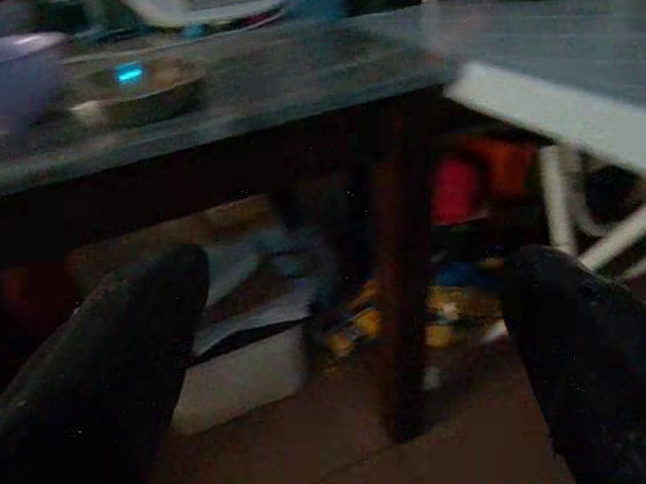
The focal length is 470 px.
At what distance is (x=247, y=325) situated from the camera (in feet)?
3.01

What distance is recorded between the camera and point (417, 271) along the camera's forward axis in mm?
658

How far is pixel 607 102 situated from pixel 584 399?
0.36 meters

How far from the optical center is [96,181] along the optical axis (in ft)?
1.30

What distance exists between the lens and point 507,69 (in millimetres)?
445

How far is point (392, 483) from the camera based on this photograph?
2.780ft

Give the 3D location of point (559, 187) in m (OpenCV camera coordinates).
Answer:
(0.428, -0.099, 0.836)

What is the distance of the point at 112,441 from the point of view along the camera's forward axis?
6.5cm

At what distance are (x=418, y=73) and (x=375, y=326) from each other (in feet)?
2.33

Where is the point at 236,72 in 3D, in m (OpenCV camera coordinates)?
(-0.101, -0.198, 0.544)

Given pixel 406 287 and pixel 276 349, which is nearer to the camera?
pixel 406 287

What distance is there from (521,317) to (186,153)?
0.38m

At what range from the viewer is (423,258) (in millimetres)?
648

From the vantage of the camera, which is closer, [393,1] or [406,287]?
[406,287]

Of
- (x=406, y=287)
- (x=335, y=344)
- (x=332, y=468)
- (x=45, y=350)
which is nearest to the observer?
(x=45, y=350)

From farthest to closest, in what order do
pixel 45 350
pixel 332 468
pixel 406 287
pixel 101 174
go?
pixel 332 468 > pixel 406 287 > pixel 101 174 > pixel 45 350

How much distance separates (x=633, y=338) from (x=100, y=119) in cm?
44.8

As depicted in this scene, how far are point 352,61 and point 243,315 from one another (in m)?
0.56

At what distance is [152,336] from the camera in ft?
0.24

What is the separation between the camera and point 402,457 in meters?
0.89

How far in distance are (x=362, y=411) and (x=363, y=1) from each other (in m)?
0.83

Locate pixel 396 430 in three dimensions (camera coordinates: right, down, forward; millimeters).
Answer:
(139, 356, 872)

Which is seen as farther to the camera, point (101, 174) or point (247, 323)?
point (247, 323)
